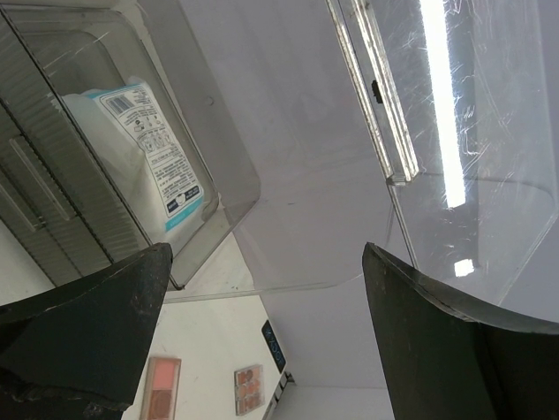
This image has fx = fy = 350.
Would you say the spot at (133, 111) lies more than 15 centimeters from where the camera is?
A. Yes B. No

A. Yes

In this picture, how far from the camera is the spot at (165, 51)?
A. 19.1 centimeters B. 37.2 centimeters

B. 37.2 centimeters

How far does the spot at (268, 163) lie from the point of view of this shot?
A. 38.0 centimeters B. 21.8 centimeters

A. 38.0 centimeters

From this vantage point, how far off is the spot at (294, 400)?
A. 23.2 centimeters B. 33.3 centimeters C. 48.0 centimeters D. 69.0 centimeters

D. 69.0 centimeters

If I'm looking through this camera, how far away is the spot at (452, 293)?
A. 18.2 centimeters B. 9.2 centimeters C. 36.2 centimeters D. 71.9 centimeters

B. 9.2 centimeters

